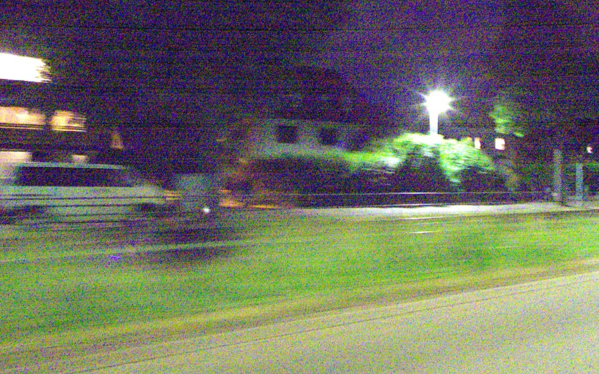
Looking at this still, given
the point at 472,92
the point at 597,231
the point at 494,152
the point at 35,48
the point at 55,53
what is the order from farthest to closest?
the point at 472,92 → the point at 494,152 → the point at 55,53 → the point at 35,48 → the point at 597,231

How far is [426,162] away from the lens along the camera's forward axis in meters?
28.4

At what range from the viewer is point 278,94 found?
15.9 meters

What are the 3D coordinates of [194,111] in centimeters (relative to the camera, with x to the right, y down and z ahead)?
(-558, -388, 2464)

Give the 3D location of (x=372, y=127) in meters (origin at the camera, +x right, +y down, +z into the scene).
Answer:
(5.57, -4.42, 36.03)

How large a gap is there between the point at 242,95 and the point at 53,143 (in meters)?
15.4

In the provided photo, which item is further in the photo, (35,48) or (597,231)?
(35,48)

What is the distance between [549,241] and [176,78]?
10.7m

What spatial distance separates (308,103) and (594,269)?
102 ft

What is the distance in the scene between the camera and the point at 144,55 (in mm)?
13303

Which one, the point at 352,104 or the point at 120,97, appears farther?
the point at 352,104

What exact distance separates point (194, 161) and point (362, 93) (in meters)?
24.1

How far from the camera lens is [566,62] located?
75.4ft

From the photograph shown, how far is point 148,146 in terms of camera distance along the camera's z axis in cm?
2069

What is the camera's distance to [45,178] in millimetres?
12494

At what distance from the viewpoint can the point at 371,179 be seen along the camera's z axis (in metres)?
26.4

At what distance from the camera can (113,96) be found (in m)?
19.6

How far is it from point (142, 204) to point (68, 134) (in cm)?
1586

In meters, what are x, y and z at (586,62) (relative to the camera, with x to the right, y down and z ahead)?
(13.84, -5.79, 22.79)

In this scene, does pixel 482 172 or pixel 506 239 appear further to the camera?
pixel 482 172

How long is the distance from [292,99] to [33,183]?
25981 millimetres

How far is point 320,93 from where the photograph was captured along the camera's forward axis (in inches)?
1484

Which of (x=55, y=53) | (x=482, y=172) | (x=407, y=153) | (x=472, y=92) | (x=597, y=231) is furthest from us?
(x=472, y=92)
